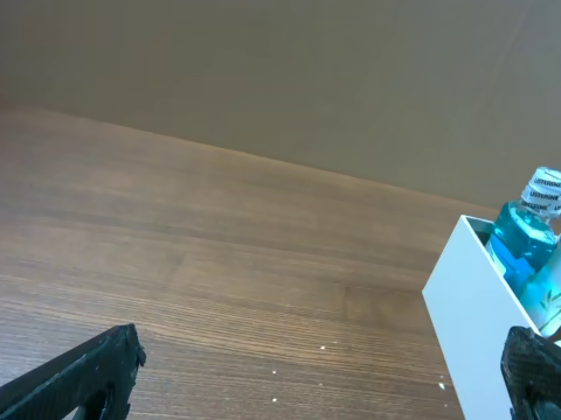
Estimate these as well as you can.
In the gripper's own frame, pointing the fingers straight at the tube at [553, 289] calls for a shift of 0.195 m right and 0.127 m down.
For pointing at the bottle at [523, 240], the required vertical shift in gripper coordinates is down.
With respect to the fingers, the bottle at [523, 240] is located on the right.
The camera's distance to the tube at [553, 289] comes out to 0.316 m.
